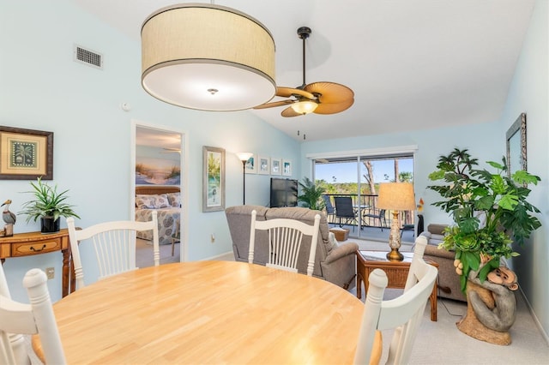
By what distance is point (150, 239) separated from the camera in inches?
227

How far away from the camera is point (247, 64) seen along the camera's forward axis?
1.01m

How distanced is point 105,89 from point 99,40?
55cm

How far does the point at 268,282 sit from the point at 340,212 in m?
5.55

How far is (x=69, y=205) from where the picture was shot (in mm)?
3014

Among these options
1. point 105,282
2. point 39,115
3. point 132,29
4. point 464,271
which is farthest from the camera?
point 132,29

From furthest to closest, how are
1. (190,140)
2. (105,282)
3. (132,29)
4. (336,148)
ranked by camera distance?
(336,148)
(190,140)
(132,29)
(105,282)

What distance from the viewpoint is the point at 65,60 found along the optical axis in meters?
2.99

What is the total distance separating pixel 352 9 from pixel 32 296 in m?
3.25

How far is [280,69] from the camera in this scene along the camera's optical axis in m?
4.02

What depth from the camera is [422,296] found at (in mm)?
674

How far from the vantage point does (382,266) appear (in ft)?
8.43

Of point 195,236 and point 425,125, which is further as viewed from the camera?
point 425,125

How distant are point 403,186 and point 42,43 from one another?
12.5ft

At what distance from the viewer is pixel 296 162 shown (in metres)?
7.22

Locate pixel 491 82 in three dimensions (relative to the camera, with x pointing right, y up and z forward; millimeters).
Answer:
(3033, 1394, 3902)

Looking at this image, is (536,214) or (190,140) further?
(190,140)

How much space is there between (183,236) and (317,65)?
3147 millimetres

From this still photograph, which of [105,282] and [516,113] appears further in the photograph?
[516,113]

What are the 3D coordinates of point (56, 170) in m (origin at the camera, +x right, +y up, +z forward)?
(-2.30, 0.12, 2.95)

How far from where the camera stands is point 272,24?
10.1 ft

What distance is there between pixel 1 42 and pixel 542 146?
4.90m

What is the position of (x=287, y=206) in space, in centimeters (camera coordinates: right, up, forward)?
(30, -53, 629)
